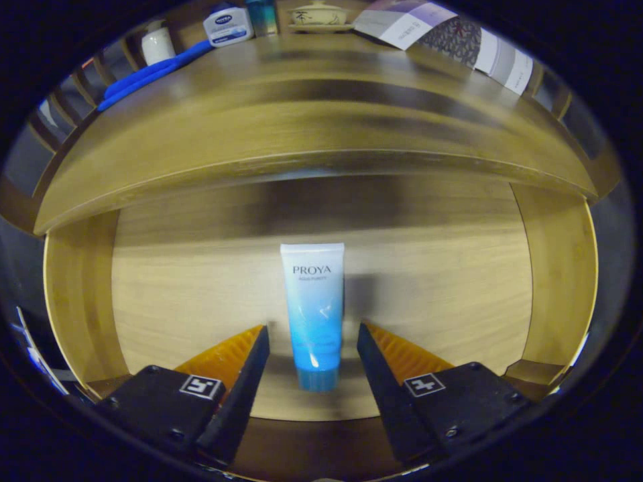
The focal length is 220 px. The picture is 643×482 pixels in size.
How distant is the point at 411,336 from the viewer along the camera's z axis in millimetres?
141

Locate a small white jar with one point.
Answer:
(158,45)

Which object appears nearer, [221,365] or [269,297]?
[221,365]

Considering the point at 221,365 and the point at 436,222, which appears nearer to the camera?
the point at 221,365

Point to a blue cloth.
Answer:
(148, 75)

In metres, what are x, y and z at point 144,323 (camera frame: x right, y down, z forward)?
(-0.177, 0.094, 0.143)

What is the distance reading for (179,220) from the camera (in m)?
0.17

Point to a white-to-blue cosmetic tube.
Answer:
(314, 315)

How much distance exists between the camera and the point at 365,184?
0.17m

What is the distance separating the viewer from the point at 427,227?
0.533 ft

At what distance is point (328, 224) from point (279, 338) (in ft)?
0.35

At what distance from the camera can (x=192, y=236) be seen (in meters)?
0.16

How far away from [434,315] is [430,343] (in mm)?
28

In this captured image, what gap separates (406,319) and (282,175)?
0.474 ft

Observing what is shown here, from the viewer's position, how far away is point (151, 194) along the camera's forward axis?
63 millimetres

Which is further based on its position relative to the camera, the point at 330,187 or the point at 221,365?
the point at 330,187

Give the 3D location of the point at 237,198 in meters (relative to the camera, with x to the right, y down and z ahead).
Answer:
(-0.072, -0.043, 0.173)

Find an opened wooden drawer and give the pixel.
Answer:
[81,295]

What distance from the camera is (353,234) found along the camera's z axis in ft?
0.53

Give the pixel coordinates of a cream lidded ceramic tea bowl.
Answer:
(318, 15)

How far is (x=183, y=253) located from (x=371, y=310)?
0.17 m

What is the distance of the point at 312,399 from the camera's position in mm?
131

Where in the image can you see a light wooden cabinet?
(309, 121)
